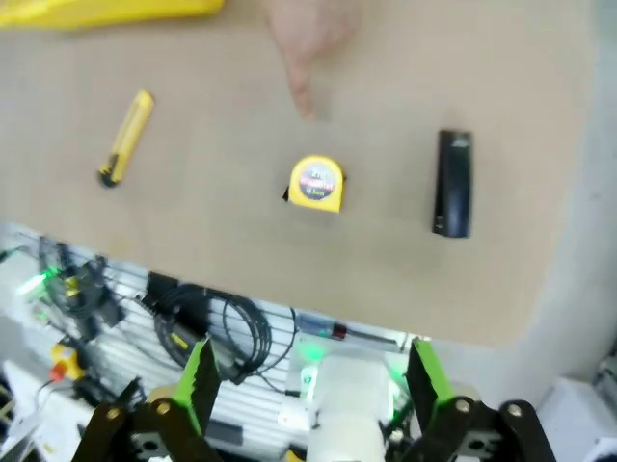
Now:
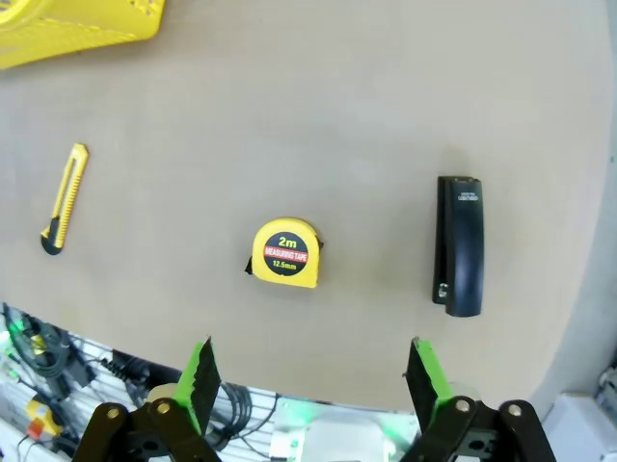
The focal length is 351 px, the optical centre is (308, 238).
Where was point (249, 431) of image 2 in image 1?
[266, 368]
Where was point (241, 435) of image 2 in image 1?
[259, 371]
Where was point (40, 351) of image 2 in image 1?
[73, 293]
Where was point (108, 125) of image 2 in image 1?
[172, 79]
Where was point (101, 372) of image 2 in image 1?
[131, 311]
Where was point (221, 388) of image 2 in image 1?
[244, 324]
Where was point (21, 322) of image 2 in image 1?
[56, 268]
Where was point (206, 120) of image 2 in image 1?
[258, 78]
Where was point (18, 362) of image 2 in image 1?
[49, 305]
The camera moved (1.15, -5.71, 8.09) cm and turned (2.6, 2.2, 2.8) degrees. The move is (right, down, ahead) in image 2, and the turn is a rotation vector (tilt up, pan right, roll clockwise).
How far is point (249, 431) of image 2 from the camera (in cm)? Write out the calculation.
In image 1: (266, 368)
Lens distortion: too large to triangulate
Depth by eye ~ 55.7 cm
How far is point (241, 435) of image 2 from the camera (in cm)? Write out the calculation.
In image 1: (259, 371)
Lens distortion: too large to triangulate
Depth by eye ~ 56.5 cm
